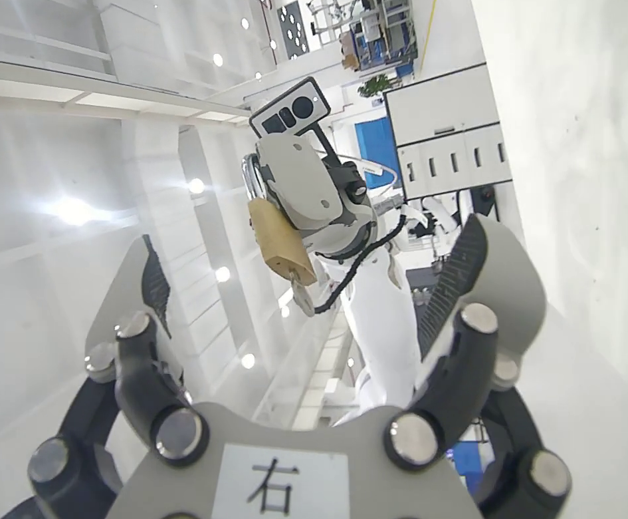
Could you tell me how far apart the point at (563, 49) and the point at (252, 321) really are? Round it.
Around 5.78 m, point to point.
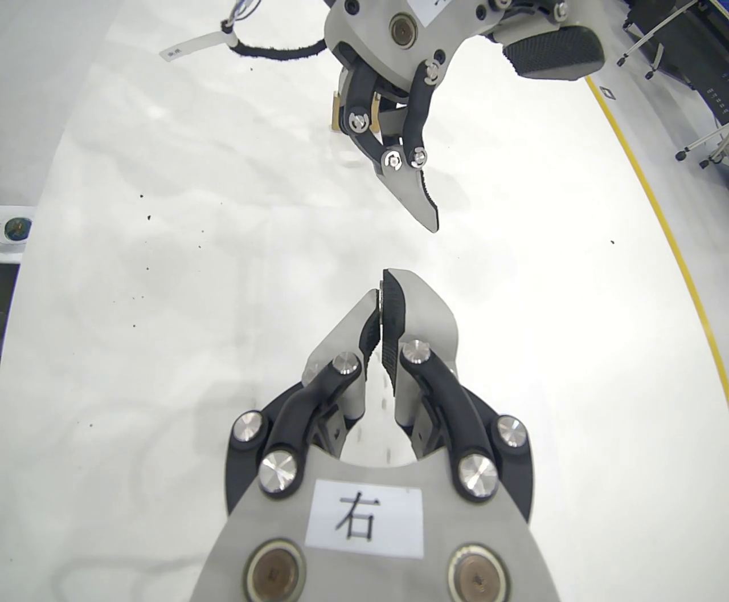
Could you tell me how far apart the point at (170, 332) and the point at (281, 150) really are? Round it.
Around 0.17 m, point to point.
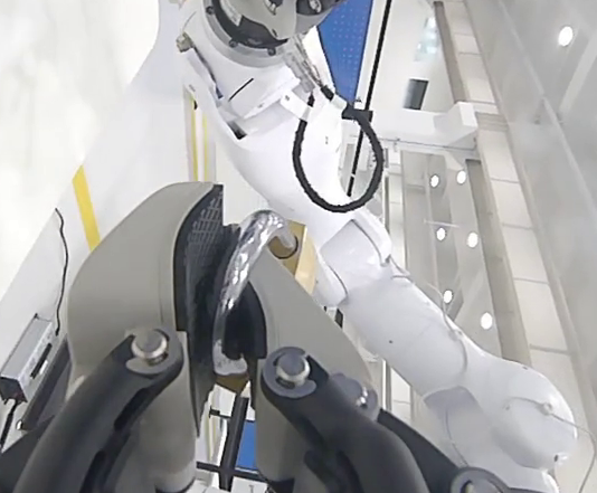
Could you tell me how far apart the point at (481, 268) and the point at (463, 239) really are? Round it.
Around 0.53 m, point to point.
